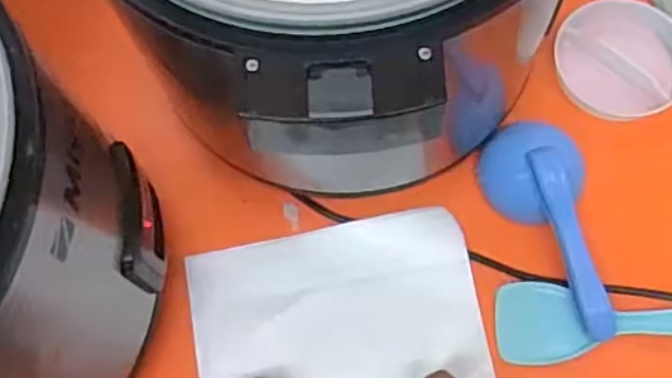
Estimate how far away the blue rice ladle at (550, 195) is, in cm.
66.3
